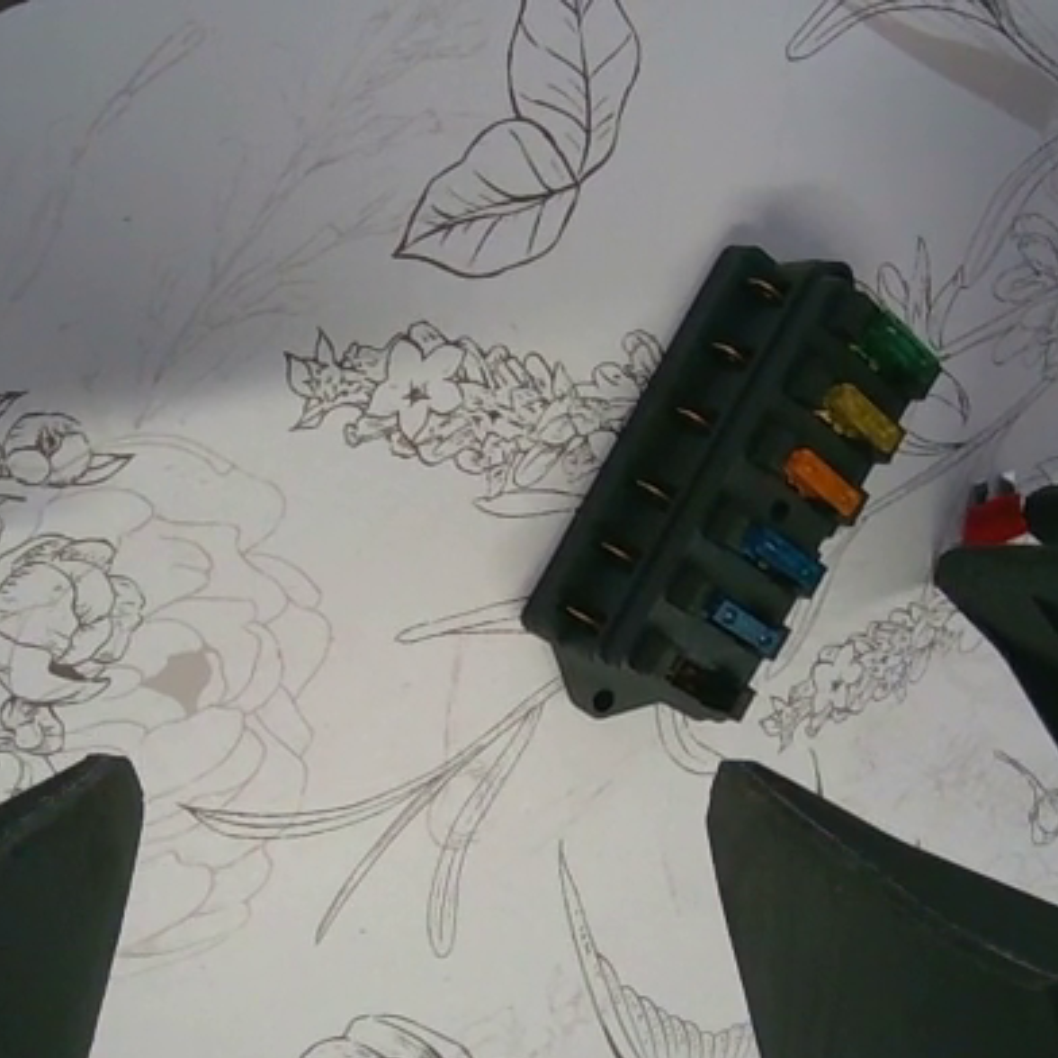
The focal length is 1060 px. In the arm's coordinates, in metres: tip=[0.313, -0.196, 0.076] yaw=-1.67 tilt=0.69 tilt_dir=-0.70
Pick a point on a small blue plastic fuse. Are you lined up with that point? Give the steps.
Small blue plastic fuse: pixel (765, 546)
Going straight down, the gripper lands at: (254, 640)
Offset right in the image ≈ 0.095 m
Offset up in the image ≈ 0.017 m
Image right, in the arm's axes = (cos(yaw), sin(yaw)) = (cos(-1.67), sin(-1.67)) = (-0.099, -0.995)
Image up, in the arm's axes = (-sin(yaw), cos(yaw)) = (0.995, -0.099)
Move = offset right * image right + offset up * image up = 0.095 * (-0.099, -0.995) + 0.017 * (0.995, -0.099) = (0.008, -0.096) m
New position = tip + move = (0.313, -0.196) + (0.008, -0.096) = (0.321, -0.292) m
Length of the move = sqrt(0.008^2 + (-0.096)^2) = 0.096 m
Lined up (within 0.02 m)? 0.096 >= 0.02, so no
